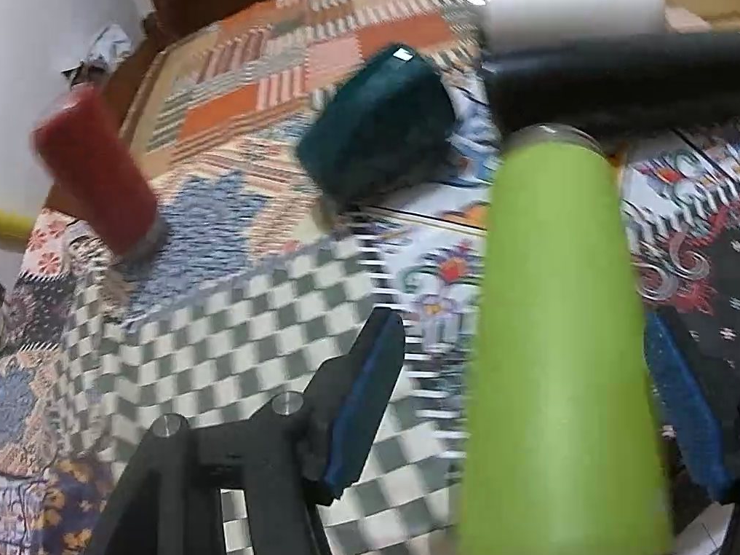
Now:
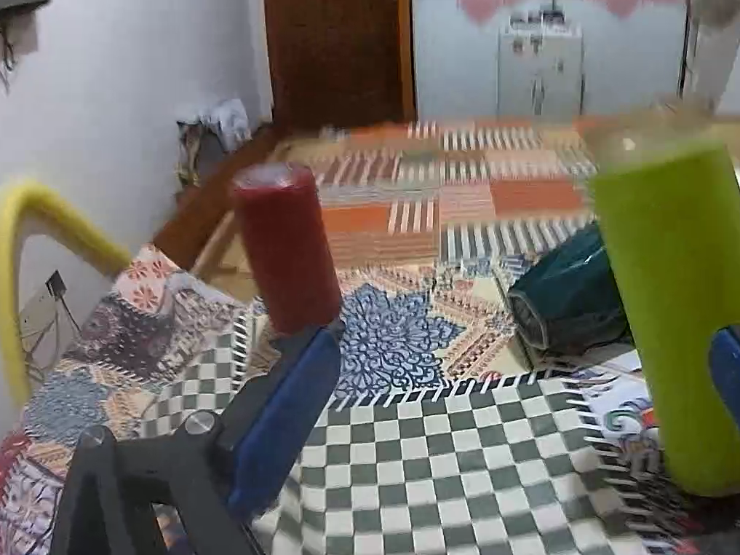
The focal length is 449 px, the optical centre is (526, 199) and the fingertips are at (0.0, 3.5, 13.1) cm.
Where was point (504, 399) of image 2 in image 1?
[300, 271]
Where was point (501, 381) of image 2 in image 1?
[298, 250]
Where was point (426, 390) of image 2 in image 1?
[232, 277]
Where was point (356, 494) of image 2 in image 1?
[178, 404]
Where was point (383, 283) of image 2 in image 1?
[206, 170]
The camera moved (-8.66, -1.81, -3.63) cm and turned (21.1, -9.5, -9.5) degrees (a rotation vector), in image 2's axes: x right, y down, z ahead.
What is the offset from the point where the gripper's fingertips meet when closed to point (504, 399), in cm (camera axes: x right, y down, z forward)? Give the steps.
Same point in image 1: (300, 271)
Lens distortion: too large to triangulate
Estimated depth ≈ 25.0 cm
Right of the camera ≈ -1.3 cm
Down from the camera ≈ 12.0 cm
Offset = (right, down, depth) − fingertips = (-1.3, 12.0, 25.0) − (0.0, 3.5, 13.1) = (-1.3, 8.5, 11.9) cm
If I closed now, would that point be between the fingertips? no
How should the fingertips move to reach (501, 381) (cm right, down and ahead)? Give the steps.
Same point in image 1: (298, 250)
Lens distortion: too large to triangulate
Estimated depth ≈ 26.4 cm
Right of the camera ≈ -1.6 cm
Down from the camera ≈ 11.4 cm
Offset = (right, down, depth) − fingertips = (-1.6, 11.4, 26.4) − (0.0, 3.5, 13.1) = (-1.6, 7.9, 13.3) cm
If I closed now, would that point be between the fingertips? no
